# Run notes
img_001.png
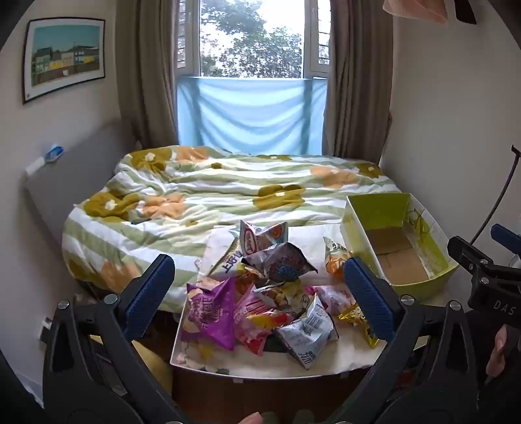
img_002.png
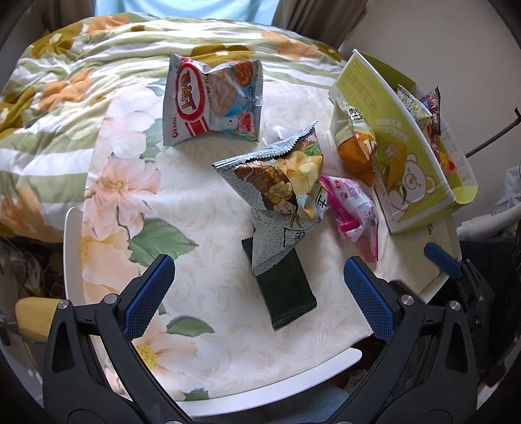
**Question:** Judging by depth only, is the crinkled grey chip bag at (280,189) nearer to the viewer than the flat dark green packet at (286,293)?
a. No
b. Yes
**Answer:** b. Yes

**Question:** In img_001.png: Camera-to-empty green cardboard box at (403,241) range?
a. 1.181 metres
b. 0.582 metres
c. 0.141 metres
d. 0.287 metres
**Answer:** b. 0.582 metres

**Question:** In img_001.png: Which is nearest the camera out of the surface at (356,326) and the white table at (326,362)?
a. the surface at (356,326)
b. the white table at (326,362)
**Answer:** b. the white table at (326,362)

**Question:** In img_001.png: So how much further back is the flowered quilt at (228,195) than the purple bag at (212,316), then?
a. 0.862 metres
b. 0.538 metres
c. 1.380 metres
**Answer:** a. 0.862 metres

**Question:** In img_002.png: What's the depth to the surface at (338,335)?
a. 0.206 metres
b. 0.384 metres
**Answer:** a. 0.206 metres

